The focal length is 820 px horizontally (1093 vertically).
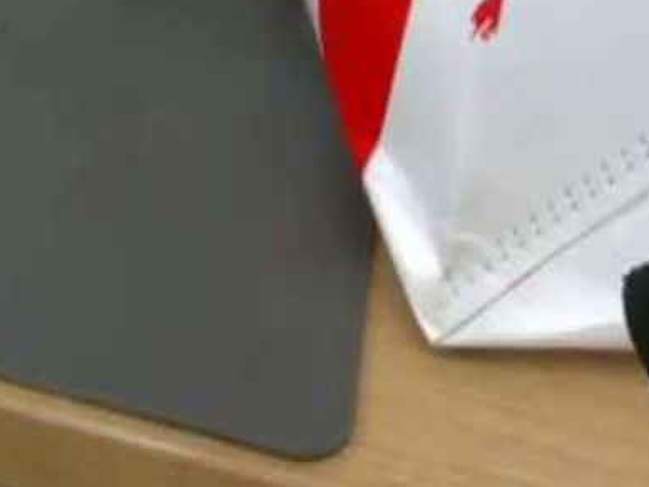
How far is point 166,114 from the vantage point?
31.9 centimetres

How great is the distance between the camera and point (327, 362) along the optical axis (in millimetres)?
231

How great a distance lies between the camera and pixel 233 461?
8.00 inches

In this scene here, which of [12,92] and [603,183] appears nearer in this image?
[603,183]

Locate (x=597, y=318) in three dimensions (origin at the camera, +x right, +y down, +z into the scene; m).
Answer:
(0.076, 0.016, 0.239)

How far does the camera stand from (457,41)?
0.217m

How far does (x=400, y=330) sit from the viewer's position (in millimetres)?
248

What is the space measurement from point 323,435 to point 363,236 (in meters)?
0.081

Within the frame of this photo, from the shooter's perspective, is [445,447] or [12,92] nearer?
[445,447]

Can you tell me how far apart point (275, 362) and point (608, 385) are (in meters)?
0.098

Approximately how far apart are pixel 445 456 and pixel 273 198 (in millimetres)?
103

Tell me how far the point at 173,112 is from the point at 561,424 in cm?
17.1

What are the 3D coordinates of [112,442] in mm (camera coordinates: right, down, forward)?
(-55, 39, 205)

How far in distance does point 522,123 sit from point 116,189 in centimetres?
13.6

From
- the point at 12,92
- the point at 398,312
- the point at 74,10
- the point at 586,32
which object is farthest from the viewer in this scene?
the point at 74,10

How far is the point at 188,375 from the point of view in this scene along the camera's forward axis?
22.0 centimetres

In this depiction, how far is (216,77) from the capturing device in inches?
13.62

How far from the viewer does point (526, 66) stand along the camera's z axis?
0.216m

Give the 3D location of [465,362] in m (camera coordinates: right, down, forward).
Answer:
(0.040, 0.026, 0.242)

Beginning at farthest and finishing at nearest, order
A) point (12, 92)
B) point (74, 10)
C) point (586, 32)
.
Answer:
point (74, 10)
point (12, 92)
point (586, 32)

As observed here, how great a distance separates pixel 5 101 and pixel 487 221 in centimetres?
18.9

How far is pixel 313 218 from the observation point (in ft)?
0.926
